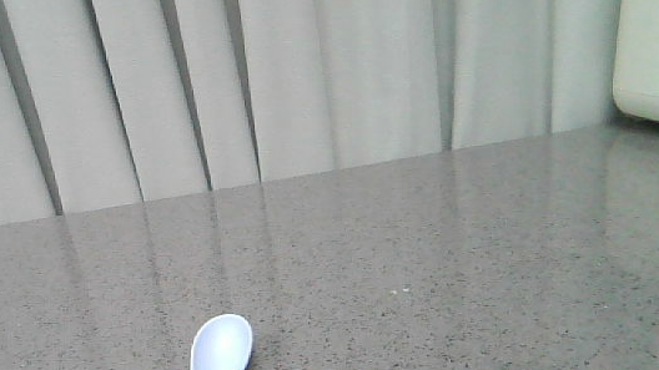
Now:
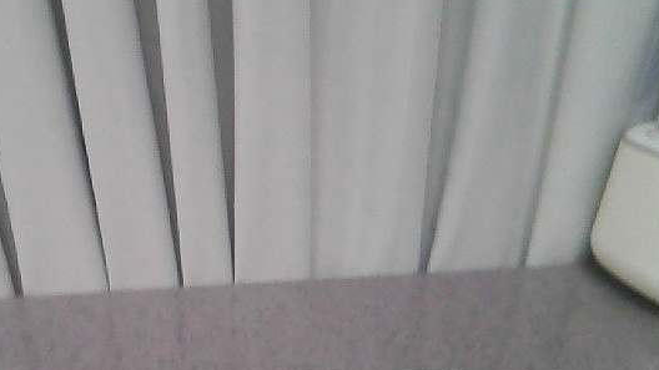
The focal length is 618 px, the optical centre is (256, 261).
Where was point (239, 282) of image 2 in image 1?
[265, 180]
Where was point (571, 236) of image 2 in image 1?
[594, 96]
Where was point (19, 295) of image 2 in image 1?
[59, 214]
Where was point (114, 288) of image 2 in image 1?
[147, 198]
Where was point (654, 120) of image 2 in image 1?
out of view
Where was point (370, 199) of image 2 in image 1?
[383, 82]
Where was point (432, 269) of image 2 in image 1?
[456, 146]
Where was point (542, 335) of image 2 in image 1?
[573, 170]
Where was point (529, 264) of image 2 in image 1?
[556, 129]
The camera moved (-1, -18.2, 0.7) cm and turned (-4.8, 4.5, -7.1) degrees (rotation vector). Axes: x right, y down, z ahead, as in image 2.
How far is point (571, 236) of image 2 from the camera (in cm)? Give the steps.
Same point in image 1: (594, 96)
Lens distortion: small
Without the rotation = (594, 96) rotated by (4.8, -4.5, 7.1) degrees = (561, 87)
Shift in y = 87 - 236 = -149 px
Pixels from centre = 87 - 261 = -174 px
Depth = (focal length * move down - pixels from centre * move ahead) / shift = (618 * (-18.2) - (-174) * 0.7) / (-149) = (-11247.6 - (-121.8)) / (-149) = -11125.8 / (-149) = 74.7 cm
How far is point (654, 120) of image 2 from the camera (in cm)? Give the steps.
Same point in image 1: out of view, so can't triangulate
Estimated depth: about 66.2 cm
